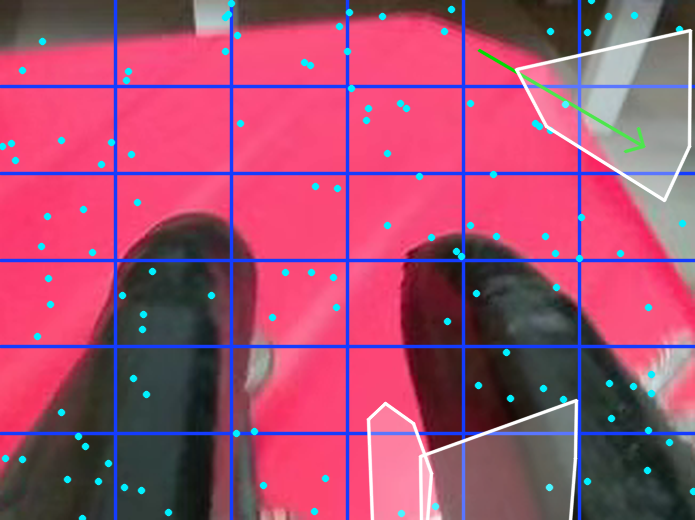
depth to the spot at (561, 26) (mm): 1052
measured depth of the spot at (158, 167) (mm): 252
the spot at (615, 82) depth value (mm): 880
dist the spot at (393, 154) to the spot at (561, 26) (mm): 863
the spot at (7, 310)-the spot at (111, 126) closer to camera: spot at (7, 310)
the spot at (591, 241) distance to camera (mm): 238
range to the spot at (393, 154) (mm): 260
